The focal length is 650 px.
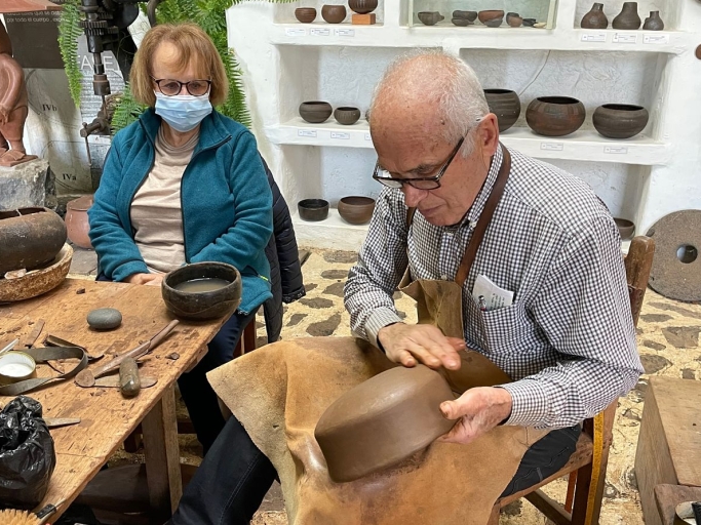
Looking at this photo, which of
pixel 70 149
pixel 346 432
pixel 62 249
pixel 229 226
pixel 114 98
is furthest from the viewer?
pixel 70 149

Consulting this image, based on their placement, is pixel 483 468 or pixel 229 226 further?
pixel 229 226

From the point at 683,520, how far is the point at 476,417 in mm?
463

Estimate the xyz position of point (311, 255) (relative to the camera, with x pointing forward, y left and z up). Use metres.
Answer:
(4.50, 0.27, 0.05)

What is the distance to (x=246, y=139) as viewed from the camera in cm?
240

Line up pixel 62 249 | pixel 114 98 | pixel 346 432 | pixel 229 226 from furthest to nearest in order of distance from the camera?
pixel 114 98 → pixel 229 226 → pixel 62 249 → pixel 346 432

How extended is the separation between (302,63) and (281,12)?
0.46 m

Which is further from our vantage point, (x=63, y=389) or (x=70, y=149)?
(x=70, y=149)

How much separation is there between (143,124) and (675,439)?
2.08 metres

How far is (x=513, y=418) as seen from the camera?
1.40 meters

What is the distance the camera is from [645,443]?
2298 millimetres

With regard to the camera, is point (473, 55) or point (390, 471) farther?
point (473, 55)

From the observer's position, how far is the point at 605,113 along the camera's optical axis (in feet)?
13.0

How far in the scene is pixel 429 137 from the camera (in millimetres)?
1358

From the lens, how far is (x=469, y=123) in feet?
4.53

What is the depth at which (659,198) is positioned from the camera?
4065mm

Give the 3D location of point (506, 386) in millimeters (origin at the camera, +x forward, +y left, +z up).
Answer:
(1418, -339, -269)

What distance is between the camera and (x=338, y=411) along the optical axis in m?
1.38

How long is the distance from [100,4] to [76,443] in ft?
10.6

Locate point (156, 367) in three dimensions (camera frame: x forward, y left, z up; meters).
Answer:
(1.56, 0.46, -0.25)

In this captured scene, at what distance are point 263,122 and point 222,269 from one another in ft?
8.64

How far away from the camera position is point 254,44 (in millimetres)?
4211

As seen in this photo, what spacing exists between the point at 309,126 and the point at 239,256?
2.23 meters
